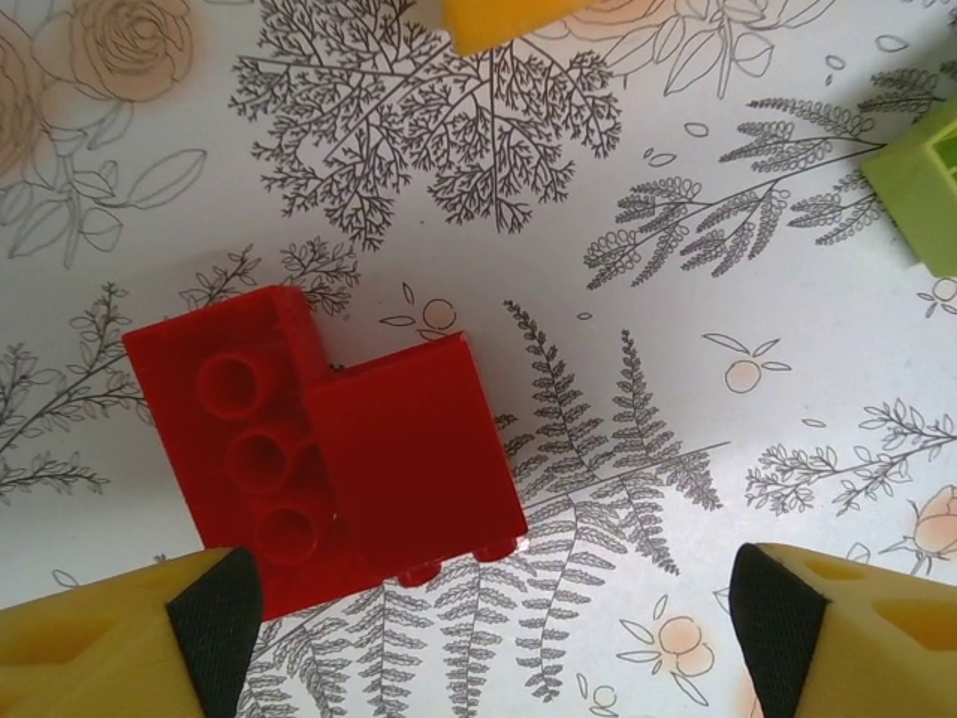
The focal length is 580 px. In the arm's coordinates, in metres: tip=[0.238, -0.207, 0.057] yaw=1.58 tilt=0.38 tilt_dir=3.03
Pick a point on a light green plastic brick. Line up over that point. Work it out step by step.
Light green plastic brick: at (912, 172)
Where the gripper would land: (490, 538)
Offset right in the picture ≈ 0.088 m
Offset up in the picture ≈ 0.068 m
Picture right, in the arm's axes = (cos(yaw), sin(yaw)) = (cos(1.58), sin(1.58)) = (-0.009, 1.000)
Picture up, in the arm's axes = (-sin(yaw), cos(yaw)) = (-1.000, -0.009)
Move = offset right × picture right + offset up × picture up = 0.088 × (-0.009, 1.000) + 0.068 × (-1.000, -0.009) = (-0.069, 0.087) m
Goal = tip + move = (0.238, -0.207) + (-0.069, 0.087) = (0.169, -0.120) m
Distance to move = √((-0.069)² + 0.087²) = 0.111 m
Lined up before moving (within 0.02 m)? 0.111 ≥ 0.02, so no
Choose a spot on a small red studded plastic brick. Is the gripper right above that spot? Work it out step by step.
Small red studded plastic brick: at (413, 455)
Where the gripper would land: (490, 538)
Offset right in the picture ≈ -0.014 m
Offset up in the picture ≈ 0.016 m
Picture right, in the arm's axes = (cos(yaw), sin(yaw)) = (cos(1.58), sin(1.58)) = (-0.009, 1.000)
Picture up, in the arm's axes = (-sin(yaw), cos(yaw)) = (-1.000, -0.009)
Move = offset right × picture right + offset up × picture up = -0.014 × (-0.009, 1.000) + 0.016 × (-1.000, -0.009) = (-0.016, -0.014) m
Goal = tip + move = (0.238, -0.207) + (-0.016, -0.014) = (0.222, -0.221) m
Distance to move = √((-0.016)² + (-0.014)²) = 0.021 m
Lined up (within 0.02 m)? 0.021 ≥ 0.02, so no
